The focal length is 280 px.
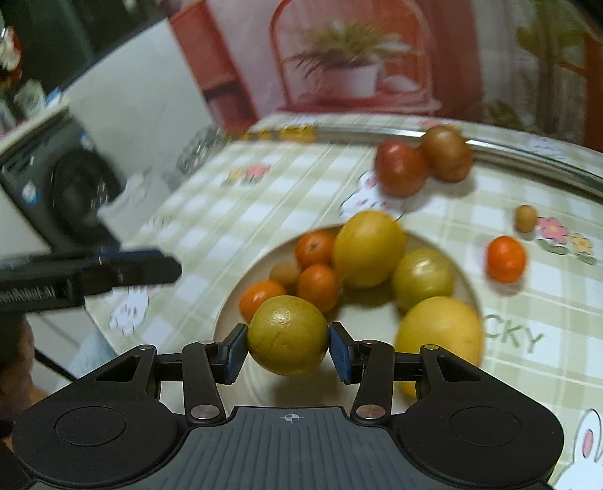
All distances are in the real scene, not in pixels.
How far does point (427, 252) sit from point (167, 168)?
4.815 feet

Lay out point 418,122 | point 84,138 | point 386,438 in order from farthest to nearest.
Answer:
point 84,138 → point 418,122 → point 386,438

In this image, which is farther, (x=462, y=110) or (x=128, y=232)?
(x=128, y=232)

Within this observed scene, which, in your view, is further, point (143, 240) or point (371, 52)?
point (371, 52)

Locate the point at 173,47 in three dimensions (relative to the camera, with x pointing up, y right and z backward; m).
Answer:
(0.982, -0.523, -0.921)

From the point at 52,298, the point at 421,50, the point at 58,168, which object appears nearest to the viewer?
the point at 52,298

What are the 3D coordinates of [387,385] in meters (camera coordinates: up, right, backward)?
(-0.033, 0.027, -0.067)

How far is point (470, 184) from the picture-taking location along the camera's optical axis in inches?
10.59

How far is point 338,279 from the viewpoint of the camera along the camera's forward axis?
0.21 m

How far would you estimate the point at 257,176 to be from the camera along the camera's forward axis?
0.42 metres

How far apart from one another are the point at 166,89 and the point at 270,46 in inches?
29.91

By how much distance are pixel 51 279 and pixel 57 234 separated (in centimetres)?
120.4

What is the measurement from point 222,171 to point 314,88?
40.5 centimetres

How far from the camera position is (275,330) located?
125mm

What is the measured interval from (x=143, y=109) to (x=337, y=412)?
1519mm

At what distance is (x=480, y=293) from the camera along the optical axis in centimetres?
18.8

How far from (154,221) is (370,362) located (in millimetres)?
440

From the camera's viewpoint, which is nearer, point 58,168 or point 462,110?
point 462,110

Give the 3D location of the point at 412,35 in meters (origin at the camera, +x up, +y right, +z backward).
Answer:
(0.500, 0.273, -0.421)

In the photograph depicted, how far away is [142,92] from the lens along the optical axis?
105.7 centimetres

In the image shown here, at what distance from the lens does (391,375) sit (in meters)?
0.07

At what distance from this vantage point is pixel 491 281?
0.621 feet

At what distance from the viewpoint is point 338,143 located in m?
0.41
